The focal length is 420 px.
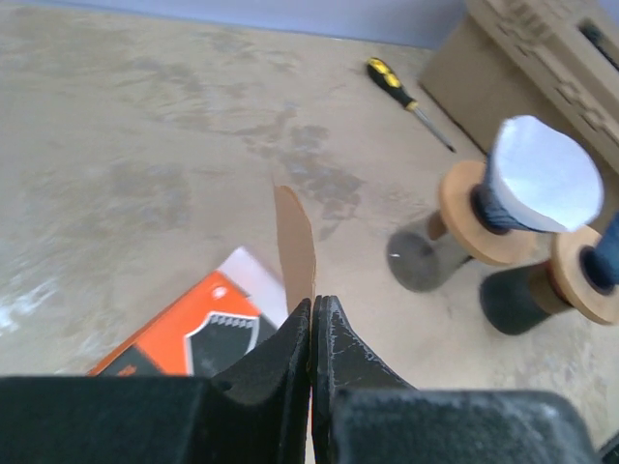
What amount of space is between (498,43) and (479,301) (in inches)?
14.16

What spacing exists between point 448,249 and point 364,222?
0.121 metres

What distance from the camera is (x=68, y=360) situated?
1.145 ft

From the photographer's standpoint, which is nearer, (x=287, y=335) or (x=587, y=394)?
(x=287, y=335)

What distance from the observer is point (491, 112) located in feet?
2.088

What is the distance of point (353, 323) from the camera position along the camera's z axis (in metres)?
0.460

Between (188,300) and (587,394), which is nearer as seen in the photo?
(188,300)

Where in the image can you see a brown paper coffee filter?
[295, 242]

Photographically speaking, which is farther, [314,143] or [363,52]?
[363,52]

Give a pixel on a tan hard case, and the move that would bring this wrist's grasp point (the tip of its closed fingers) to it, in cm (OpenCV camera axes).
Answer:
[604, 87], offset (38.5, -21.7, 36.7)

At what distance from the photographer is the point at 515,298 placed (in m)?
0.503

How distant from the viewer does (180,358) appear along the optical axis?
0.340 metres

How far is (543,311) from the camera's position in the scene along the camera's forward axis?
19.09 inches

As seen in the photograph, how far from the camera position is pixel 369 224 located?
532 mm

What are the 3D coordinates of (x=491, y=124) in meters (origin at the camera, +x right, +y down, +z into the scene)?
(0.295, -0.174, 0.648)

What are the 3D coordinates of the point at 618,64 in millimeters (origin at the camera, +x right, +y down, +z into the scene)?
(460, -250, 578)

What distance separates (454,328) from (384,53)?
479 mm

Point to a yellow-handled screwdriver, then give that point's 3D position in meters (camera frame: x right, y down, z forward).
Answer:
[405,95], at (0.155, -0.219, 0.656)

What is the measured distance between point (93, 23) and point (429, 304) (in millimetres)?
526

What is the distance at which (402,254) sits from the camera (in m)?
0.506
